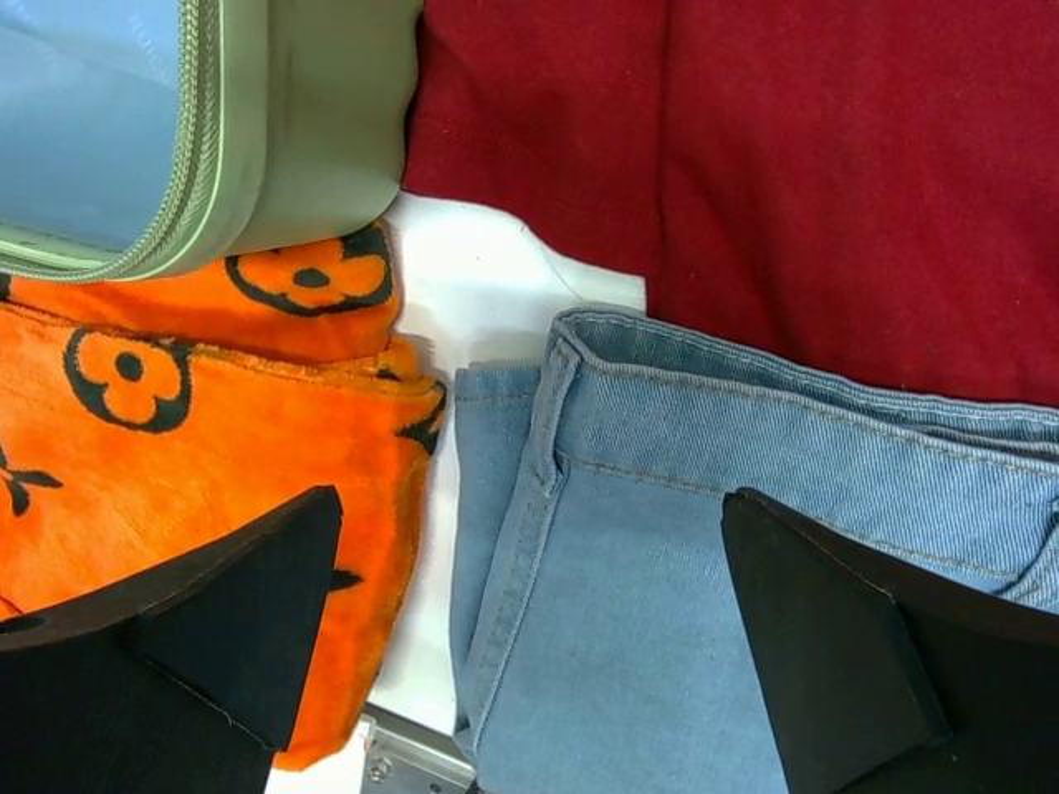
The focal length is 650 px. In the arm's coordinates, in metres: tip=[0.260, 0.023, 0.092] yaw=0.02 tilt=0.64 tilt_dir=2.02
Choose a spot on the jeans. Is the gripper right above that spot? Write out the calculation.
Jeans: at (601, 654)
Going straight down, the gripper lands at: (588, 421)
Offset right in the picture ~ 0.002 m
Offset up in the picture ~ -0.103 m
Picture right, in the arm's axes = (cos(yaw), sin(yaw)) = (cos(0.02), sin(0.02)) = (1.000, 0.020)
Picture up, in the arm's axes = (-sin(yaw), cos(yaw)) = (-0.020, 1.000)
Move = offset right * picture right + offset up * picture up = 0.002 * (1.000, 0.020) + (-0.103) * (-0.020, 1.000) = (0.004, -0.103) m
Target = tip + move = (0.260, 0.023) + (0.004, -0.103) = (0.264, -0.080) m
Length of the move = sqrt(0.004**2 + (-0.103)**2) = 0.103 m
Lined up (within 0.02 m)? 0.103 >= 0.02, so no
